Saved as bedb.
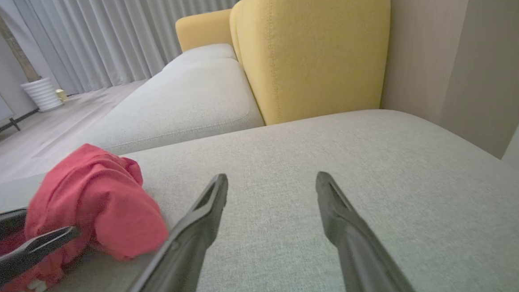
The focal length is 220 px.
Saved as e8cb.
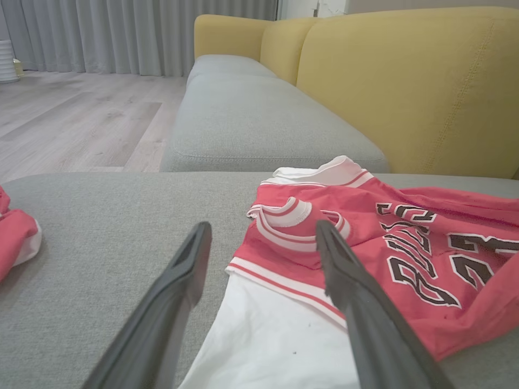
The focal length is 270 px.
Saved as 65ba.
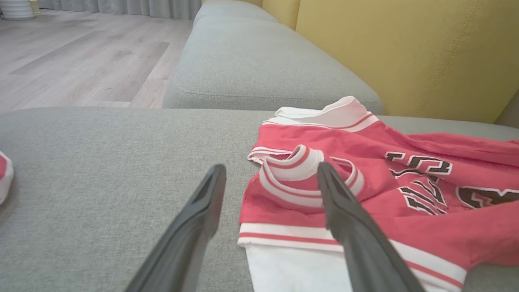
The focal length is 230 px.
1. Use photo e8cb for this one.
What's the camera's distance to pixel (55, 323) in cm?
Roughly 18.4cm from the viewpoint.
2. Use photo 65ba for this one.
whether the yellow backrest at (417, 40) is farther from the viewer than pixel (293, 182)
yes
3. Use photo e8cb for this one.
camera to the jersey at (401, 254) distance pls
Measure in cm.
The jersey at (401, 254) sits about 23.9cm away.
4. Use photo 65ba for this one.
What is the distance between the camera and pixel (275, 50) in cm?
It's roughly 73.7cm from the lens.
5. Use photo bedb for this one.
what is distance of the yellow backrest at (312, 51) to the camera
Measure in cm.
Roughly 49.9cm from the viewpoint.
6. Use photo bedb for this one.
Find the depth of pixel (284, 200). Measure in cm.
Maybe 24.7cm.
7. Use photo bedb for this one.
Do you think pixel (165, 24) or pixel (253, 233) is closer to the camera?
The closer one is pixel (253, 233).
